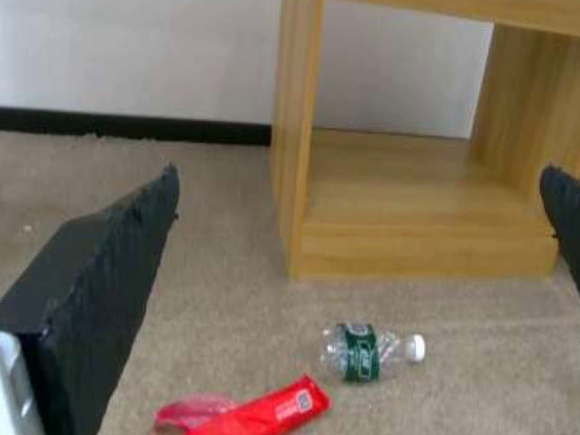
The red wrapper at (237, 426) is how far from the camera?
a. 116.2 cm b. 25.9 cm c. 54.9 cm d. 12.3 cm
c
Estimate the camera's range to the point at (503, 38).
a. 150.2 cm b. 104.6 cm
b
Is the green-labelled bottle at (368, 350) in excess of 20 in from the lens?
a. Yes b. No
a
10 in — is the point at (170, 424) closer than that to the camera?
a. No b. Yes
a
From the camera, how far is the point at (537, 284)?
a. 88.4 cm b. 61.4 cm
a
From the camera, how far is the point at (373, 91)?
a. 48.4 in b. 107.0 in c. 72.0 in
a
